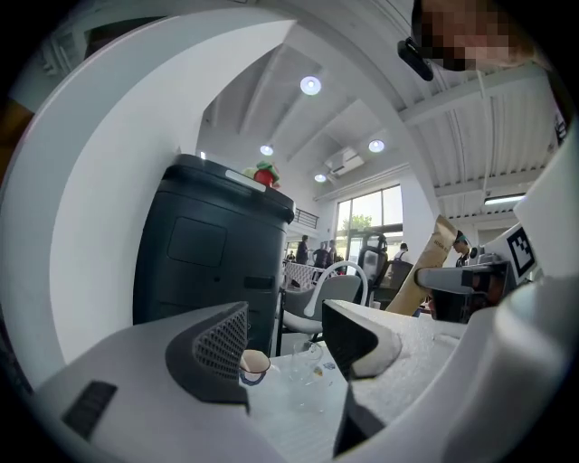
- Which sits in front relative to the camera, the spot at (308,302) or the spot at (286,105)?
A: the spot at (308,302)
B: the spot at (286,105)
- A
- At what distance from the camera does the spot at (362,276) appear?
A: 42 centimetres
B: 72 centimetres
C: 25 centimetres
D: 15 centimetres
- A
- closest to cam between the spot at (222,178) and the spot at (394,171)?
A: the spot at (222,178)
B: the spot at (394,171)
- A
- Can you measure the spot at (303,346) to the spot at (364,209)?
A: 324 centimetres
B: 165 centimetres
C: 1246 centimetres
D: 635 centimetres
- D
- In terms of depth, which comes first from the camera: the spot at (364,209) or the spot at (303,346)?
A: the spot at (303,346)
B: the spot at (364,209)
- A
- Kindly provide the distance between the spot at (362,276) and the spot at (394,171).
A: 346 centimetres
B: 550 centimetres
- B
